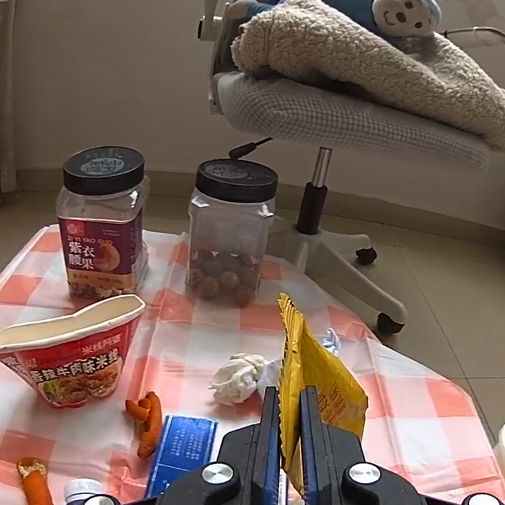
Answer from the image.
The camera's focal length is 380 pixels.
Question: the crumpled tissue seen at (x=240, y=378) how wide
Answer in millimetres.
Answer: roughly 41 millimetres

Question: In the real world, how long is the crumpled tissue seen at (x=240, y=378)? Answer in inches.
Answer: Approximately 2.3 inches.

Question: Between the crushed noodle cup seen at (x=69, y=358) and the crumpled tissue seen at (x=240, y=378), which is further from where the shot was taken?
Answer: That would be the crumpled tissue.

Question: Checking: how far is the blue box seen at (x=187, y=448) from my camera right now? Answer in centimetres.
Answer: Looks like 25.5 centimetres.

